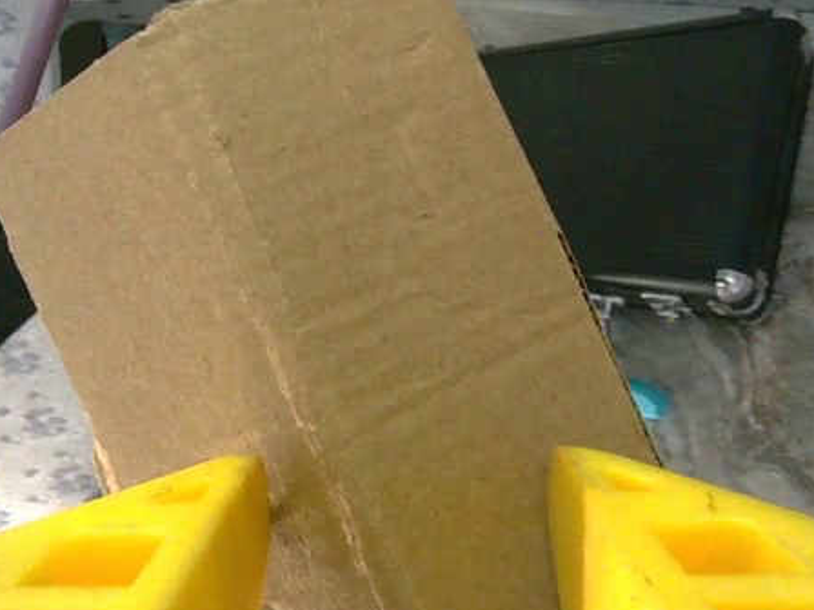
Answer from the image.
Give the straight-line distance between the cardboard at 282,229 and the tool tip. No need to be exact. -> 4 centimetres
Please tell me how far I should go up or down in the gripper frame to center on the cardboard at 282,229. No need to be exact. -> up 3 centimetres
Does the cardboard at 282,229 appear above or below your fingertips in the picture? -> above
